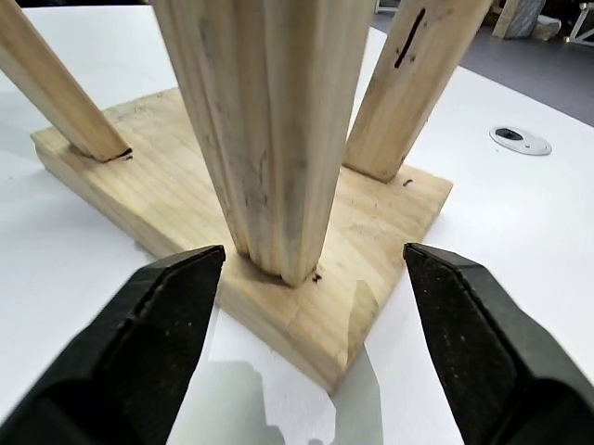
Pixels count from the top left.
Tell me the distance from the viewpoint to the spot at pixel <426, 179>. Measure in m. Approximately 0.190 m.
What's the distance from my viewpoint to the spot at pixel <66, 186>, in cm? Approximately 19.6 cm.
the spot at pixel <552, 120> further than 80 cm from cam No.
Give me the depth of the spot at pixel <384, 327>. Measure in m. Approximately 0.133 m.
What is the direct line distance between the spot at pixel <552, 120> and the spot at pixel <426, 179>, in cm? Approximately 26.3 cm.
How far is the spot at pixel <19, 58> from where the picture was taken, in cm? Approximately 12.3 cm.
